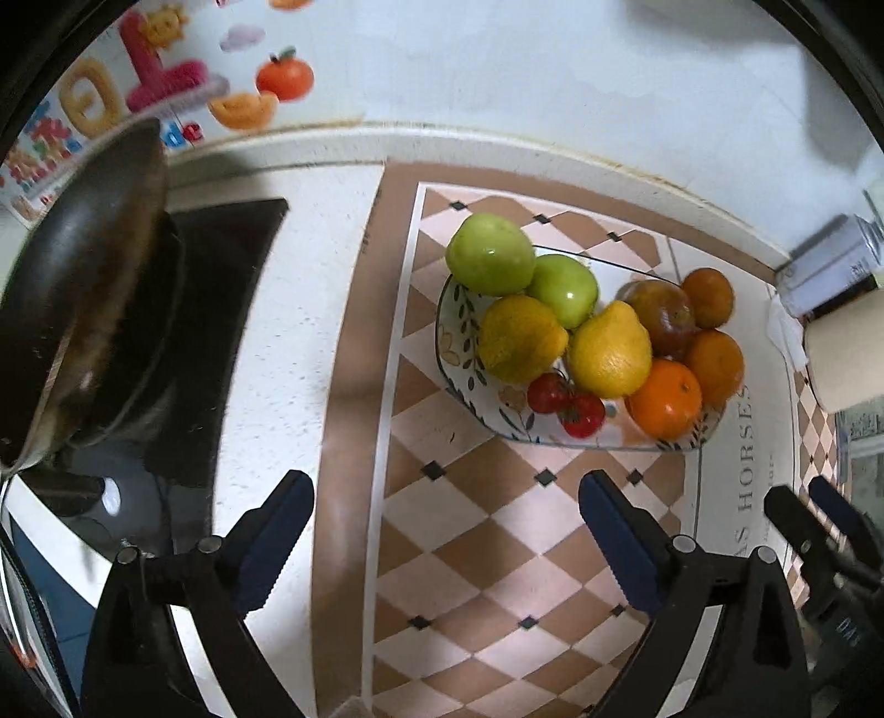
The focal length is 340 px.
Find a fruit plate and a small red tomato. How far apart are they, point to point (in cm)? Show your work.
Fruit plate: at (498, 405), depth: about 23.4 cm
Small red tomato: at (547, 392), depth: about 22.0 cm
Difference across the image: about 3.3 cm
Depth difference = 23.4 - 22.0 = 1.4 cm
Distance = sqrt(difference across the image^2 + depth difference^2) = sqrt(3.3^2 + 1.4^2) = 3.6 cm
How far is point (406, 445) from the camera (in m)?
0.237
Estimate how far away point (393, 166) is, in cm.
30.7
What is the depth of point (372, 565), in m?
0.212
